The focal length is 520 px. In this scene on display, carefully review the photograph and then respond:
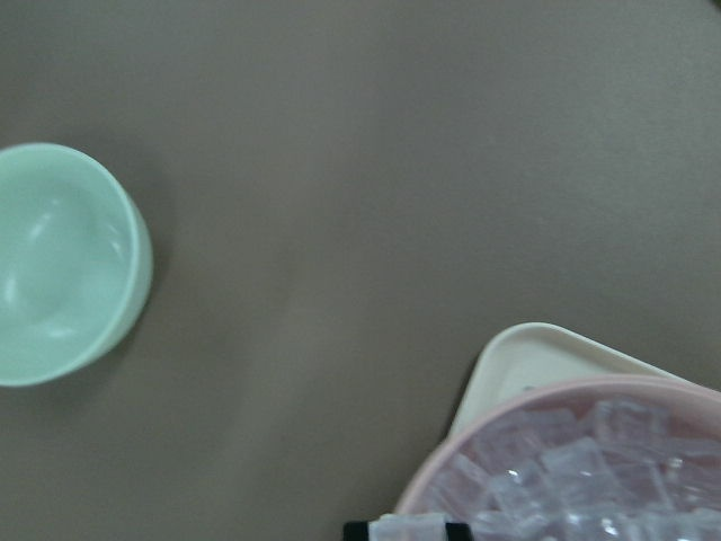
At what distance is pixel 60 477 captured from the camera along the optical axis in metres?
0.316

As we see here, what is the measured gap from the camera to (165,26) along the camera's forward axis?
0.363 meters

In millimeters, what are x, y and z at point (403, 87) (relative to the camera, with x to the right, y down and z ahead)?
(27, -118, 339)

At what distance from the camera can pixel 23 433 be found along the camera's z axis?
324 mm

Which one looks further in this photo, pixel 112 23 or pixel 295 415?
pixel 112 23

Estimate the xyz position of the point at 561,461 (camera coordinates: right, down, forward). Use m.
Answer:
(0.087, 0.084, 0.228)

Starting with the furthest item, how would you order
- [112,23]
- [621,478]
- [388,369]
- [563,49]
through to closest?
[112,23], [563,49], [388,369], [621,478]

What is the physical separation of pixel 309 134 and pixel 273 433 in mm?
188

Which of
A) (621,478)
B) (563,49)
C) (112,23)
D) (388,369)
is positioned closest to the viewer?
(621,478)

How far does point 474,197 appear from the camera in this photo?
1.055ft

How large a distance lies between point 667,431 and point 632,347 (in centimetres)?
7.4

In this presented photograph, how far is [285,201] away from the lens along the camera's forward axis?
33.3 centimetres

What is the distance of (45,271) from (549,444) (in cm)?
31.4

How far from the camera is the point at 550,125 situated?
1.064 ft

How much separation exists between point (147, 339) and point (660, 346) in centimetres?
30.6

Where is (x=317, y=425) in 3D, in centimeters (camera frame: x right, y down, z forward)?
(-2.6, 9.2, 30.6)

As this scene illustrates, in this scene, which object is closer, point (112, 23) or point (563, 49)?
point (563, 49)

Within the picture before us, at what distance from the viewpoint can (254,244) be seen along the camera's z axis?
0.330 m

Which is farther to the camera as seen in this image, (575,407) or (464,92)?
(464,92)

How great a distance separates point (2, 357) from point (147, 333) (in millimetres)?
79

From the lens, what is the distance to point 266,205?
1.095 feet

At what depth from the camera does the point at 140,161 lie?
0.348 metres

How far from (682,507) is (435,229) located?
18.5 cm
